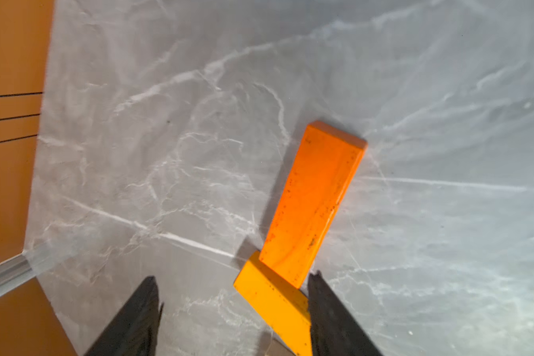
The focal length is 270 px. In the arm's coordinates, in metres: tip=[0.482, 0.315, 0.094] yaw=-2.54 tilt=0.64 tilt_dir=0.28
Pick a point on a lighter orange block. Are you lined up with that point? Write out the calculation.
Lighter orange block: at (276, 302)
Spot straight below the gripper: (305, 210)
Gap right in the image ≈ -0.013 m
Gap up in the image ≈ -0.065 m
Image right, in the arm's axes = (cos(yaw), sin(yaw)) = (cos(-2.54), sin(-2.54)) = (-0.824, -0.566)
Image up, in the arm's axes = (-sin(yaw), cos(yaw)) = (0.566, -0.824)
Move = gap right * image right + gap up * image up = -0.013 * (-0.824, -0.566) + (-0.065) * (0.566, -0.824) = (-0.026, 0.061) m
Goal = tip + move = (0.482, 0.315) + (-0.026, 0.061) = (0.456, 0.376) m
Distance to move = sqrt((-0.026)^2 + 0.061^2) = 0.066 m
Lined up (within 0.02 m)? 0.066 >= 0.02, so no
